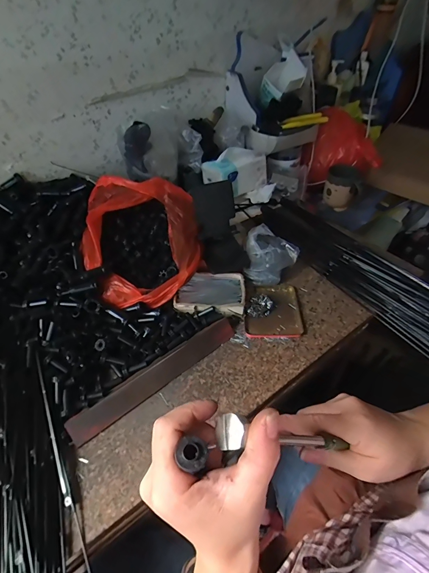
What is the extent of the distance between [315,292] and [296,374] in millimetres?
189

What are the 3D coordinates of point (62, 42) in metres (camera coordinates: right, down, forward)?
(-0.292, -0.469, 0.618)

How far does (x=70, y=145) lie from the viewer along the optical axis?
2.410 feet

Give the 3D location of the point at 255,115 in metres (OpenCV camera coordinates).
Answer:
(0.107, -0.442, 0.830)

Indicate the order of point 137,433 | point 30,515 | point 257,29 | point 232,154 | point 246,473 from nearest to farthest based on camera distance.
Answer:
point 246,473, point 30,515, point 137,433, point 232,154, point 257,29

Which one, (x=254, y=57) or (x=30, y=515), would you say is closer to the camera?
(x=30, y=515)

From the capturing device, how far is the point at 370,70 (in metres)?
1.090

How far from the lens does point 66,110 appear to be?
2.259 ft

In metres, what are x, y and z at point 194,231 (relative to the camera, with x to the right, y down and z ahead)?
(-0.038, -0.105, 0.611)

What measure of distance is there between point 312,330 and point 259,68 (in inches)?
30.99

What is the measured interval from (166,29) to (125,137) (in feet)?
0.855

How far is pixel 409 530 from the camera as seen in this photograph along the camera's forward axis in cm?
25.0

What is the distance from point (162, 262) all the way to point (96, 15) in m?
0.497

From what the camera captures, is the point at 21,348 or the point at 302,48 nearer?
the point at 21,348

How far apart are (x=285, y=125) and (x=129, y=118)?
0.397 m

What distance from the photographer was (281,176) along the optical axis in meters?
0.844

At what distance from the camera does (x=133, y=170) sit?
0.747m

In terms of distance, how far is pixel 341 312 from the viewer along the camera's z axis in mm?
591

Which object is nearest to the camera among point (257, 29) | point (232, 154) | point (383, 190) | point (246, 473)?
point (246, 473)

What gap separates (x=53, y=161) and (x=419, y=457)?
82.5cm

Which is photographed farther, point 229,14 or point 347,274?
point 229,14

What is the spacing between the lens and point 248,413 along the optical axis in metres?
0.465

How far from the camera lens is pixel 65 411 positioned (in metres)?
0.449
